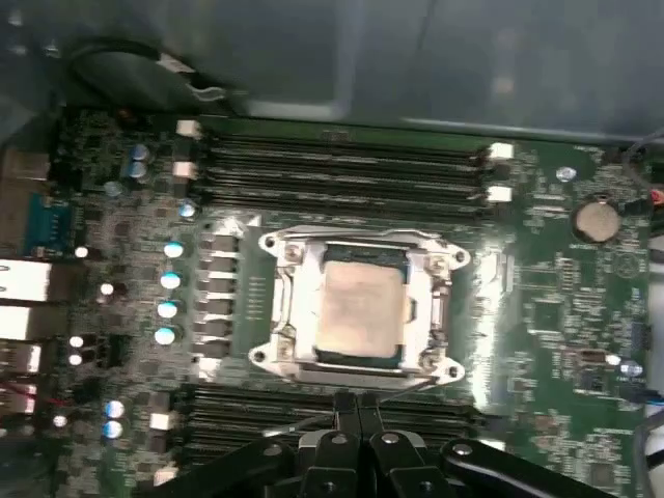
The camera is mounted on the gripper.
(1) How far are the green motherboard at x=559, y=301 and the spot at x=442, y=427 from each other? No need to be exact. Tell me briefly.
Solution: approx 3 inches
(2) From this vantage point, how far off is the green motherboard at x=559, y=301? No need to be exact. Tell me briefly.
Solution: Approximately 8 inches.
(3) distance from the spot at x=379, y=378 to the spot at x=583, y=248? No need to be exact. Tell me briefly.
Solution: They're about 5 inches apart.
